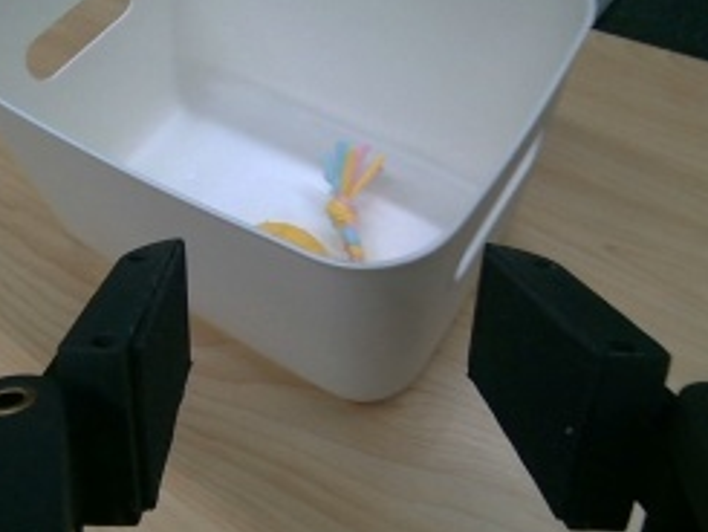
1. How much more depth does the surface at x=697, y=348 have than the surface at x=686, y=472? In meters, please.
Relative to the surface at x=686, y=472, the surface at x=697, y=348 is further back by 0.271 m.
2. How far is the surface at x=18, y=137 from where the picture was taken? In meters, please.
The z-distance from the camera to the surface at x=18, y=137 is 0.269 m.
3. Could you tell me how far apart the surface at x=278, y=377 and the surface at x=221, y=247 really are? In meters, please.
The vector from the surface at x=278, y=377 to the surface at x=221, y=247 has a length of 0.122 m.
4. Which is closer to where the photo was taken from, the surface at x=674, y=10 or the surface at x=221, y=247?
Comparing the surface at x=674, y=10 and the surface at x=221, y=247, the smaller distance from the camera belongs to the surface at x=221, y=247.
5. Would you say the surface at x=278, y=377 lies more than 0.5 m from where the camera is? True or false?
false
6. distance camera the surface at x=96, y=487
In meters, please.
Along the camera's viewing axis, the surface at x=96, y=487 is 0.074 m out.
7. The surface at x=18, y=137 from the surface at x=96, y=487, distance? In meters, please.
The direct distance between the surface at x=18, y=137 and the surface at x=96, y=487 works out to 0.245 m.
